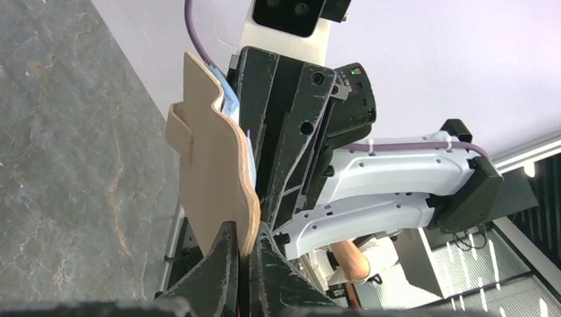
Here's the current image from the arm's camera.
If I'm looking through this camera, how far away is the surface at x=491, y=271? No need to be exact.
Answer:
4.46 m
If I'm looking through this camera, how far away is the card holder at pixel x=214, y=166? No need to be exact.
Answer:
0.16 m
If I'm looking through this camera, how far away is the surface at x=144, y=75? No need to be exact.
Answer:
0.70 m
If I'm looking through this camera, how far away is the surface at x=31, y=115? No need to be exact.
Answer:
0.35 m
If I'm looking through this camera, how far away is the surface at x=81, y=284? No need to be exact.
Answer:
0.32 m
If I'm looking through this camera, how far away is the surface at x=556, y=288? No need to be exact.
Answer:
3.92 m
